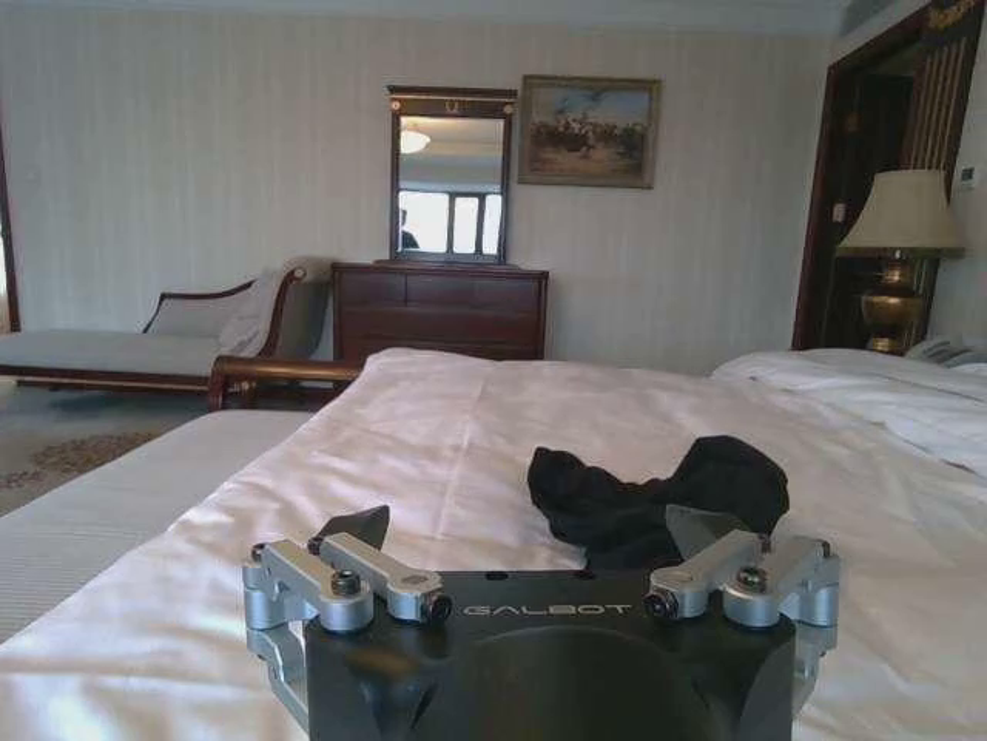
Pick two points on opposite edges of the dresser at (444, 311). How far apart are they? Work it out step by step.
Actual size ≈ 113.8 cm
Edge pixels: (333, 311), (545, 311)
Size in the image = 545 − 333 = 212 px
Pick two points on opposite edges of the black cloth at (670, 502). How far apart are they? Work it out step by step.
Actual size ≈ 24.6 cm
Edge pixels: (542, 511), (787, 495)
Size in the image = √((787 − 542)² + (511 − 495)²) = 246 px
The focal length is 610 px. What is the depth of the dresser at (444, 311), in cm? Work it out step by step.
Distance = focal length × actual size / size in the image = 610 × 113.8 / 212 = 327.4 cm
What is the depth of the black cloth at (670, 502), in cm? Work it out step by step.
Distance = focal length × actual size / size in the image = 610 × 24.6 / 246 = 61.0 cm
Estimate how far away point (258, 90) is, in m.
3.539
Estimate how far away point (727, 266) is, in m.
3.685
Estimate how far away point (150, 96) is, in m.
3.552
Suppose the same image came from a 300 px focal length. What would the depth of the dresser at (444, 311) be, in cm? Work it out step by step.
Distance = focal length × actual size / size in the image = 300 × 113.8 / 212 = 161.0 cm
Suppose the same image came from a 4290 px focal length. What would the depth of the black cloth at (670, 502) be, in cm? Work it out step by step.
Distance = focal length × actual size / size in the image = 4290 × 24.6 / 246 = 429.0 cm
